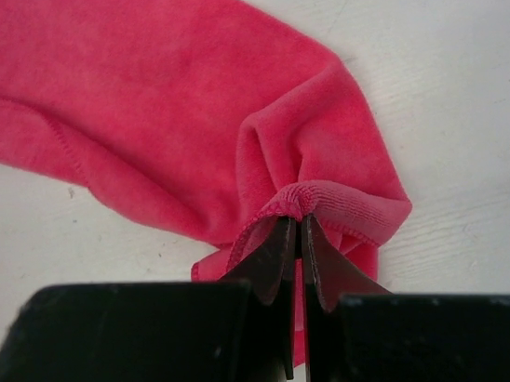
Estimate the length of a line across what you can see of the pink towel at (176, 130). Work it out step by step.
True size: about 15.2 cm
Edge pixels: (130, 218), (245, 4)
Size in the image = sqrt((245 - 130)^2 + (218 - 4)^2) = 243 px
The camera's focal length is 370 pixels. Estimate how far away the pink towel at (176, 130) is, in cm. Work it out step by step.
Depth = focal length * true size / size in the image = 370 * 15.2 / 243 = 23.1 cm
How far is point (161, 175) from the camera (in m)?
0.240
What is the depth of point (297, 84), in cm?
23.4
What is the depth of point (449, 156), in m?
0.232
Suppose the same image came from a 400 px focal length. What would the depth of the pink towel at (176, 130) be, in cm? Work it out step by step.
Depth = focal length * true size / size in the image = 400 * 15.2 / 243 = 25.0 cm
